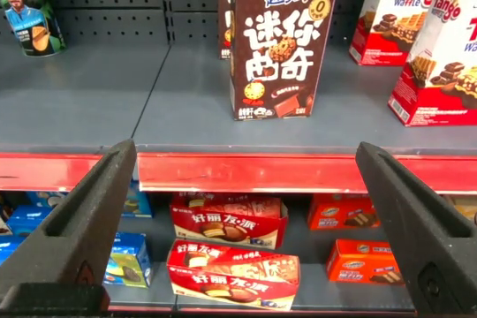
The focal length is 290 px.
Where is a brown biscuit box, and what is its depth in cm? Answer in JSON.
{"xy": [278, 27], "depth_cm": 26.1}
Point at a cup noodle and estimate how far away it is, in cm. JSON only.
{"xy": [453, 87], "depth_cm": 28.5}
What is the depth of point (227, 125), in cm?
31.4
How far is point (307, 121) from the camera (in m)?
0.319
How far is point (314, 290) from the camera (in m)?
0.573
